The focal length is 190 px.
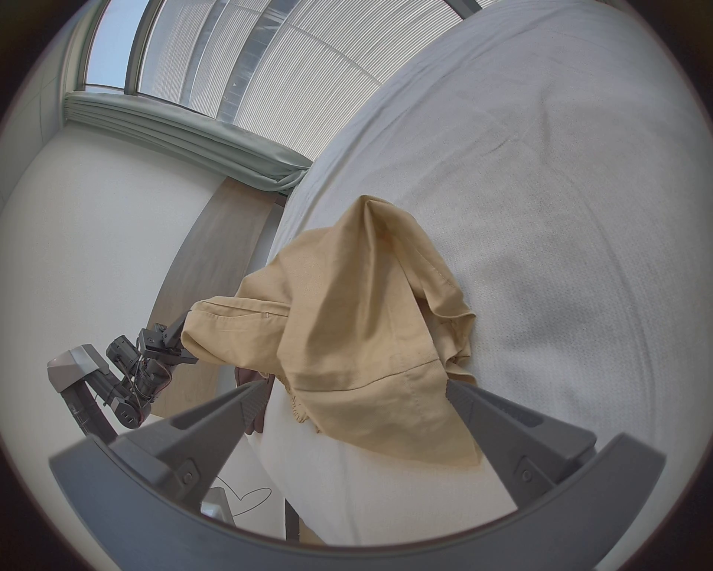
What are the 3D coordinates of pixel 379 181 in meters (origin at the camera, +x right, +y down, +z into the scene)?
(0.039, -0.176, 0.301)

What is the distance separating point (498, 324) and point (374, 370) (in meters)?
0.089

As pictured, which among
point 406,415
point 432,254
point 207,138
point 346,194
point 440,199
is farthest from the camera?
point 207,138

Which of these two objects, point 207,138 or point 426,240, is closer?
point 426,240

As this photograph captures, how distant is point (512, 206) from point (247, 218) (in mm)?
1299

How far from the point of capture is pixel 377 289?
4.92 inches

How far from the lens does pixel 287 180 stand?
112.8cm

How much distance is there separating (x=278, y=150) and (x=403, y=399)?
4.576 feet

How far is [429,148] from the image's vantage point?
0.222 m

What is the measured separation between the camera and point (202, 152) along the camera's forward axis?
33.30 inches

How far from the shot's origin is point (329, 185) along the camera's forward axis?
53.6 cm

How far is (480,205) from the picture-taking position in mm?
144

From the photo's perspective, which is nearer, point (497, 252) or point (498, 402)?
point (498, 402)

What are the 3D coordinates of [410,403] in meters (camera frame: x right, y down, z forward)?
(0.029, 0.065, 0.093)

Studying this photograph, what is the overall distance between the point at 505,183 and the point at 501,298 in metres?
0.101

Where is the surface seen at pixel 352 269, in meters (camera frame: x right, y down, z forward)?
(-0.003, -0.010, 0.122)

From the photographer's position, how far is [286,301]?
23.5 cm

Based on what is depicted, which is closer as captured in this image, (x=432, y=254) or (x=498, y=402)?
(x=498, y=402)

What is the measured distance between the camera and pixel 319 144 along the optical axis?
3.533ft

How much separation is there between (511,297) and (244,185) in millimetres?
1507

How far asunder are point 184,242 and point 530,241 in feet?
4.156

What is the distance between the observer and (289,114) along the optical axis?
87.9 centimetres

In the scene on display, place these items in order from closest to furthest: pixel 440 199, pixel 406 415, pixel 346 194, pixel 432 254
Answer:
pixel 406 415 < pixel 432 254 < pixel 440 199 < pixel 346 194
